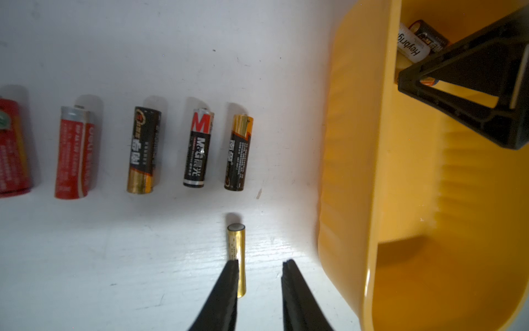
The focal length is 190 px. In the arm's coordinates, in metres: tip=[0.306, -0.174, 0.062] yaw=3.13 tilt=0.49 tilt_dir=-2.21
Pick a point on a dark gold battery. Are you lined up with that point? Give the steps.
Dark gold battery: at (144, 144)
Where the gripper would land: (245, 234)
Error right in the picture ~ -0.061 m
Error up in the picture ~ 0.060 m
Picture right, in the arm's axes = (cos(yaw), sin(yaw)) = (cos(3.13), sin(3.13)) = (-1.000, 0.012)
Picture up, in the arm's axes = (-sin(yaw), cos(yaw)) = (-0.012, -1.000)
Move = error right * picture right + error up * picture up = -0.061 * (-1.000, 0.012) + 0.060 * (-0.012, -1.000) = (0.060, -0.061) m
Goal = tip + move = (0.306, -0.174) + (0.060, -0.061) = (0.366, -0.235) m
Length of the move = sqrt(0.060**2 + (-0.061)**2) = 0.086 m
Lined up (within 0.02 m)? 0.086 >= 0.02, so no
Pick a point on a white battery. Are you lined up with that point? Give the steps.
White battery: at (412, 46)
Where the gripper would land: (245, 234)
Error right in the picture ~ 0.143 m
Error up in the picture ~ 0.137 m
Picture right, in the arm's axes = (cos(yaw), sin(yaw)) = (cos(3.13), sin(3.13)) = (-1.000, 0.012)
Picture up, in the arm's axes = (-sin(yaw), cos(yaw)) = (-0.012, -1.000)
Move = error right * picture right + error up * picture up = 0.143 * (-1.000, 0.012) + 0.137 * (-0.012, -1.000) = (-0.145, -0.135) m
Goal = tip + move = (0.306, -0.174) + (-0.145, -0.135) = (0.161, -0.309) m
Length of the move = sqrt((-0.145)**2 + (-0.135)**2) = 0.198 m
Lined up (within 0.02 m)? 0.198 >= 0.02, so no
